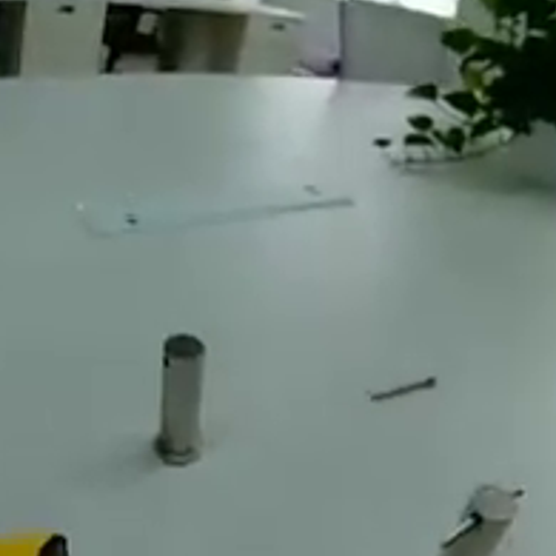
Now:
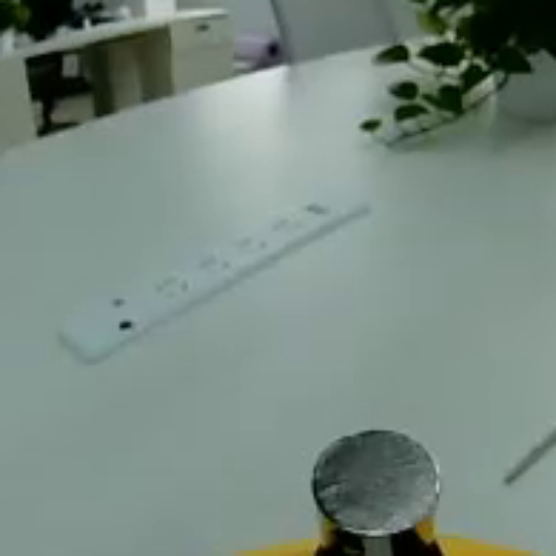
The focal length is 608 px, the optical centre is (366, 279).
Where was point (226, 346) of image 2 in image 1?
[202, 256]
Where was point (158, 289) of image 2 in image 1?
[166, 206]
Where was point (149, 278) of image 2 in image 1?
[161, 197]
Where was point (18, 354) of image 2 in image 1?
[41, 217]
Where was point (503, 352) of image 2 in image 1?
[411, 323]
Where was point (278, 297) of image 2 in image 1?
[254, 238]
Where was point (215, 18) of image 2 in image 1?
[292, 21]
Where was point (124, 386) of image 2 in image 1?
[115, 258]
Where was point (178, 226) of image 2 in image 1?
[196, 170]
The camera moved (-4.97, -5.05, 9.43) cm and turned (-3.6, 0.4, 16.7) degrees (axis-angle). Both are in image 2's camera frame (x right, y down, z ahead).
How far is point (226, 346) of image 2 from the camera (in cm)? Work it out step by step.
In image 1: (202, 256)
Lens distortion: small
Without the rotation = (202, 256) rotated by (3.6, -0.4, -16.7) degrees = (192, 267)
Shift in y = 267 - 346 = -79 px
Pixels from centre = 267 - 279 = -12 px
Depth = (focal length * move down - pixels from centre * move ahead) / shift = (608 * (-5.05) - (-12) * 9.43) / (-79) = (-3070.4 - (-113.16)) / (-79) = -2957.24 / (-79) = 37.4 cm
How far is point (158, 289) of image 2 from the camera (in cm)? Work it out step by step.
In image 1: (166, 206)
Lens distortion: too large to triangulate
Estimated depth: about 43.8 cm
